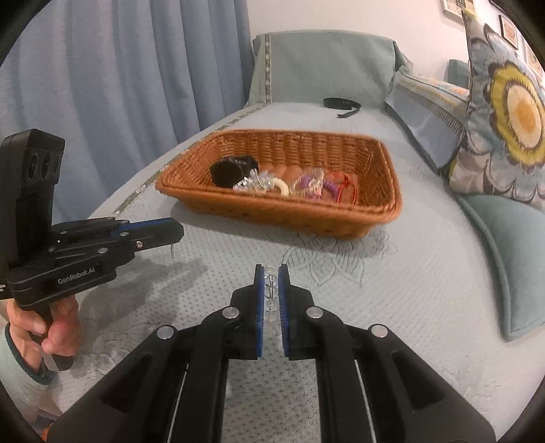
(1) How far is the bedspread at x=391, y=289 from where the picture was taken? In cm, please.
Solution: Roughly 17.2cm from the viewpoint.
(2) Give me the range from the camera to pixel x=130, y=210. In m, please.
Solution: I'd estimate 0.316m.
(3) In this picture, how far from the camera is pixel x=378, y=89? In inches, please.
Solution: The camera is 31.3in from pixel x=378, y=89.
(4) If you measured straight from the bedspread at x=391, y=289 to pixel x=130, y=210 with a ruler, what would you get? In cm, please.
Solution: About 40.5cm.
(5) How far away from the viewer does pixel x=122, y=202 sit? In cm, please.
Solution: 34.9cm.
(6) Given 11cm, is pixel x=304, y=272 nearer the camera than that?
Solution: No
